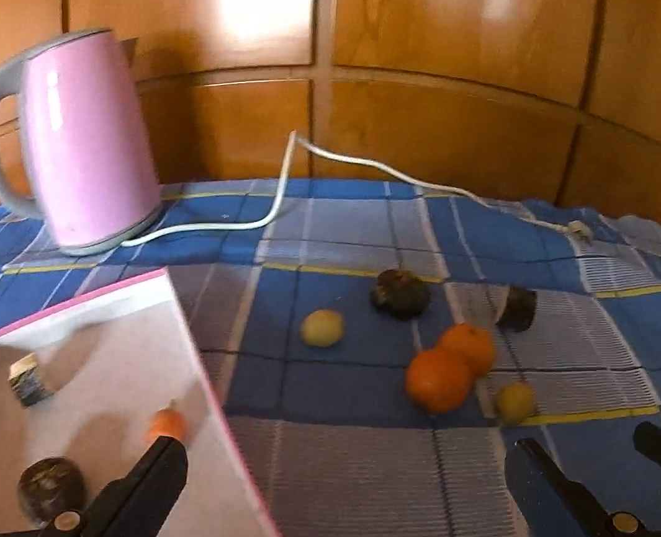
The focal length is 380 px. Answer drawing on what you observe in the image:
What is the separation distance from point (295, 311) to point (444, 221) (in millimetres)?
225

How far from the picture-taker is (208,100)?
0.474 meters

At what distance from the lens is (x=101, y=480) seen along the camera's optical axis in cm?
16.1

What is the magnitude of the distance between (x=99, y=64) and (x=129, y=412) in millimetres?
327

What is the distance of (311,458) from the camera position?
189 millimetres

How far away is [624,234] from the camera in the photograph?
479mm

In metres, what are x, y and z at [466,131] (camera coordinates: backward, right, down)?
(-0.489, 0.186, -0.199)

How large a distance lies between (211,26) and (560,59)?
474 millimetres

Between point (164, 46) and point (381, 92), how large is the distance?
0.306 m

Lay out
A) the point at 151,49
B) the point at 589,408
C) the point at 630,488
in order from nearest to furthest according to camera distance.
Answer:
the point at 630,488 < the point at 589,408 < the point at 151,49

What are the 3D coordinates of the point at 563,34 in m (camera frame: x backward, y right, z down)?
(-0.390, 0.317, -0.349)

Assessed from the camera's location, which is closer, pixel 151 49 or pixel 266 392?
pixel 266 392

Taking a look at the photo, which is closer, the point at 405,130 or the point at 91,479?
the point at 91,479

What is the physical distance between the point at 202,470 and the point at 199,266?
203mm

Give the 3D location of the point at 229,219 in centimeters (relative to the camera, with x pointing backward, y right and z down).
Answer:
(-41.7, -11.3, -5.7)

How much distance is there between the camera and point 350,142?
50.9cm

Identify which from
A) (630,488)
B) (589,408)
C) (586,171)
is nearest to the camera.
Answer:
(630,488)

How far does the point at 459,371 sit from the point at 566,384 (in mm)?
111

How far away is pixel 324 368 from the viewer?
0.816 ft

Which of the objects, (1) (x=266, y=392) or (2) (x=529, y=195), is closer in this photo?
(1) (x=266, y=392)

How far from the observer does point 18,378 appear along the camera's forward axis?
0.182m

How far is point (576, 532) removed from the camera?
0.053 meters

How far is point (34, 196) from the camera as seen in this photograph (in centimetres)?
33.2
